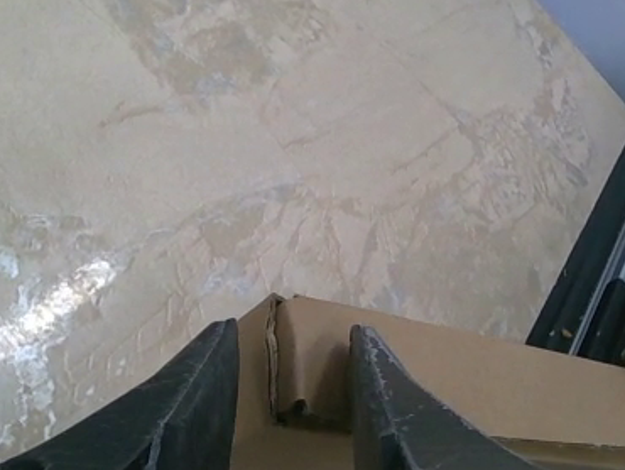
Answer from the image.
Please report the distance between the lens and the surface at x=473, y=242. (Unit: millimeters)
398 millimeters
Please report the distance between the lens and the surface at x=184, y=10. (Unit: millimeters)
357 millimeters
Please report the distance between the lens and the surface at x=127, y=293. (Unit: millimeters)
273 millimeters
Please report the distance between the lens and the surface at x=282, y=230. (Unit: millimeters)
328 millimeters
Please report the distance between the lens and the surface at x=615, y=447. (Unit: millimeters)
172 millimeters
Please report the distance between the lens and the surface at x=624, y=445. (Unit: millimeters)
174 millimeters
